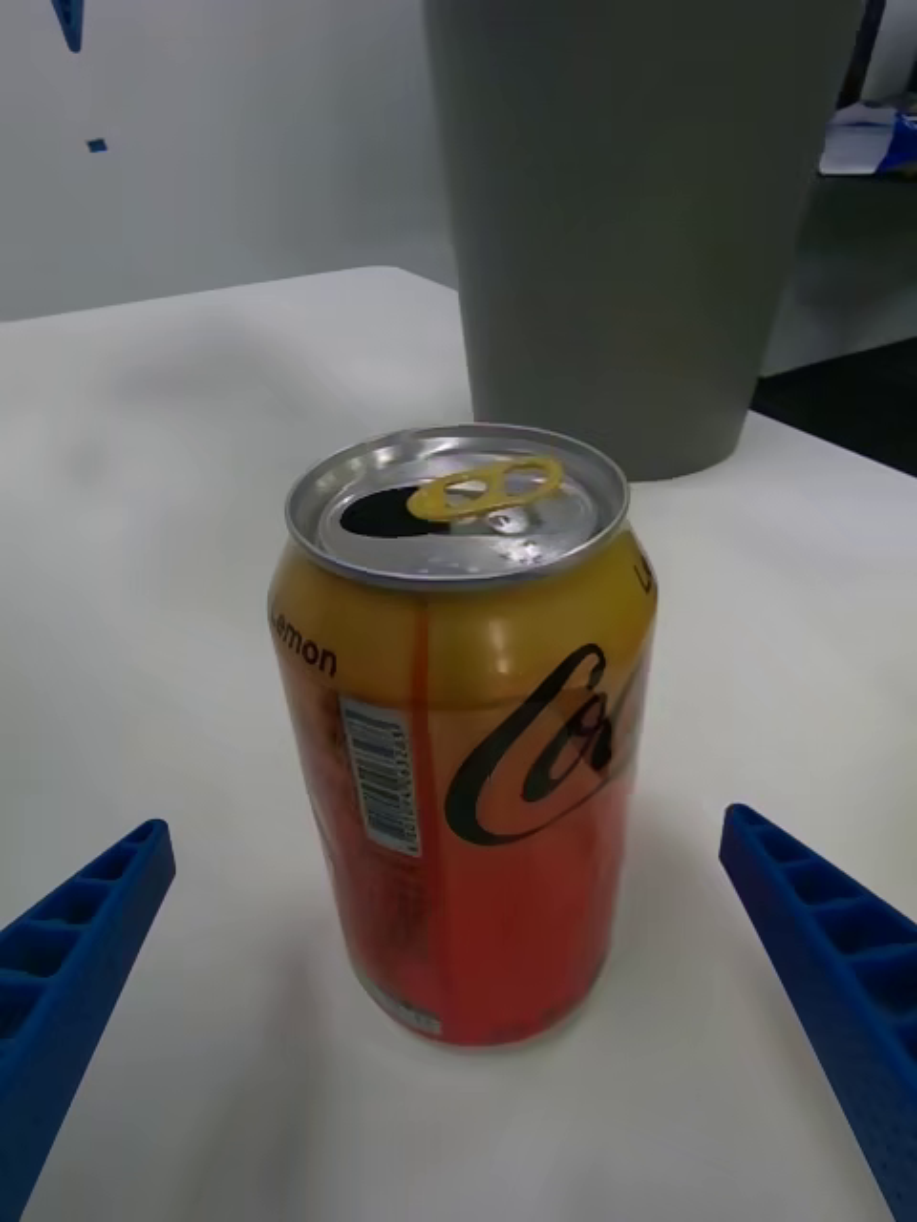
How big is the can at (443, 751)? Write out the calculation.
Actual size ~ 12.7 cm
Edge pixels: (409, 1026), (484, 425)
Size in pixels = sqrt((484 - 409)**2 + (1026 - 425)**2) = 606 px
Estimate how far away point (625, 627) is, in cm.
11.2
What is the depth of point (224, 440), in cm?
48.3
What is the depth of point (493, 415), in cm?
43.3
